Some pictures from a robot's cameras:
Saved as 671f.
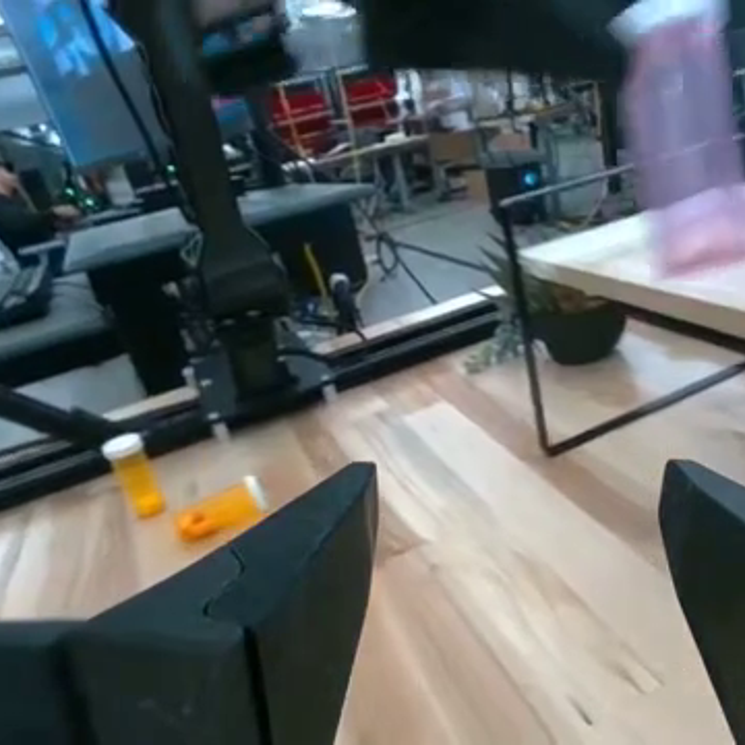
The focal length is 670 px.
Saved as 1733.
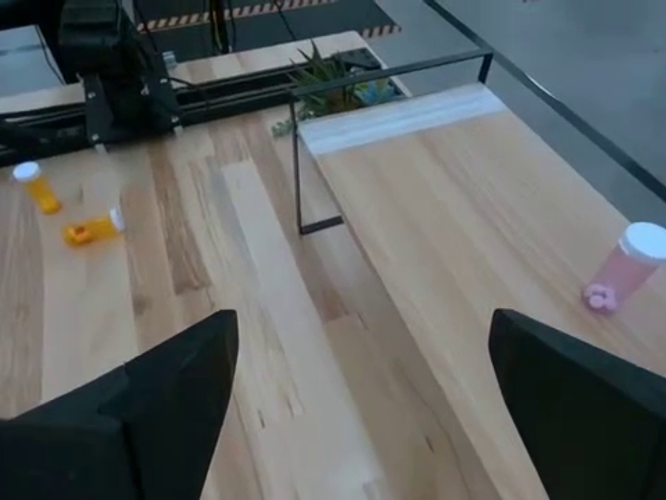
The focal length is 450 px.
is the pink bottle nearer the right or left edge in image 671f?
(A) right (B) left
(A)
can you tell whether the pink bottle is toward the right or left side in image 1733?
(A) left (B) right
(B)
